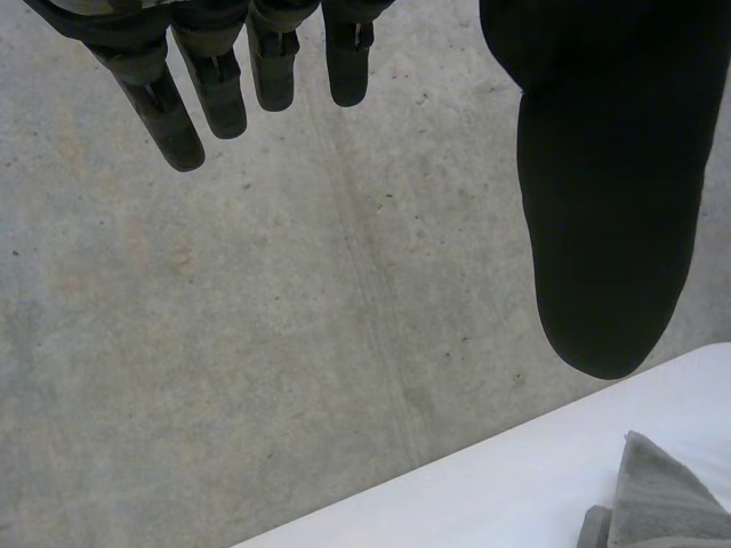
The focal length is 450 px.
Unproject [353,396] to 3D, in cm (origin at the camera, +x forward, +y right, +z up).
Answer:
(68.4, -2.0, -18.2)

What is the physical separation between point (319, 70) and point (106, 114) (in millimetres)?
313

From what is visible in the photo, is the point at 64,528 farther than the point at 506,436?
No

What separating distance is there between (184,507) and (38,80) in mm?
613

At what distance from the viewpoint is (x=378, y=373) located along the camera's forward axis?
696 mm

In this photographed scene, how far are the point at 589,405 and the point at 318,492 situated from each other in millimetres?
465

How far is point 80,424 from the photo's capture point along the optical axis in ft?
1.93

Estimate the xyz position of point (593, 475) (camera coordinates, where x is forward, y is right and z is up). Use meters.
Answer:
(0.545, 0.278, -0.243)

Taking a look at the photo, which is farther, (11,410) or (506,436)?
(506,436)

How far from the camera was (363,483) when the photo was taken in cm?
67.9

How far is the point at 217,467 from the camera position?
2.061ft

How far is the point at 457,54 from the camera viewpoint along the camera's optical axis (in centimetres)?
75.9

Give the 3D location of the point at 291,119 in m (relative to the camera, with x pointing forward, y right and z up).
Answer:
(0.682, -0.114, 0.242)

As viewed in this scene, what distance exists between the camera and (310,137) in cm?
68.8

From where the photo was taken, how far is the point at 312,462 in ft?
2.17

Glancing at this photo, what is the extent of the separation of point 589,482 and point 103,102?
80.5cm

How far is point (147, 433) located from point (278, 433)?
6.93 inches

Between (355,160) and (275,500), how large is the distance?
0.52 meters

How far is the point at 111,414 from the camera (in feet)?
1.96

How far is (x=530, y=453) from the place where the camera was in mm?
643
